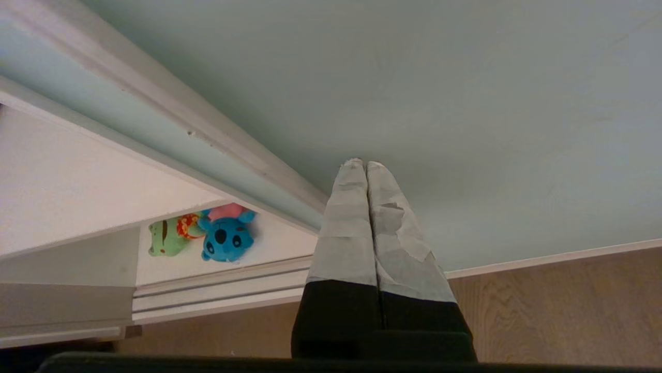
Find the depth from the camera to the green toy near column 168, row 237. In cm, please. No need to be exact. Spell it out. Ninety-one centimetres.
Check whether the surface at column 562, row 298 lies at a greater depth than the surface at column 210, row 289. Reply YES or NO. NO.
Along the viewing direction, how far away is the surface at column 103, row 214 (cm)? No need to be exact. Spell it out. Forty-six centimetres.
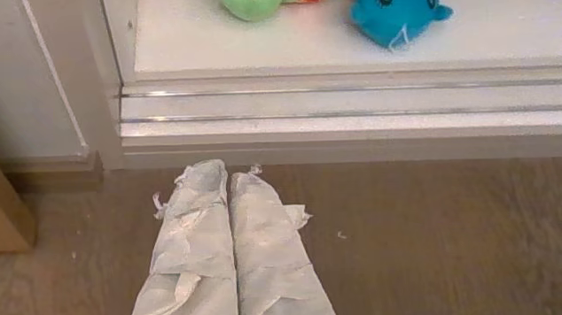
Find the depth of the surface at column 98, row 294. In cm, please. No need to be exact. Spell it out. Seventy-three centimetres.
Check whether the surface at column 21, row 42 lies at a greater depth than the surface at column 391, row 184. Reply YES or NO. NO.
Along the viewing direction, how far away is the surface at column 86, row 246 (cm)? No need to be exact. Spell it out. Seventy-six centimetres.
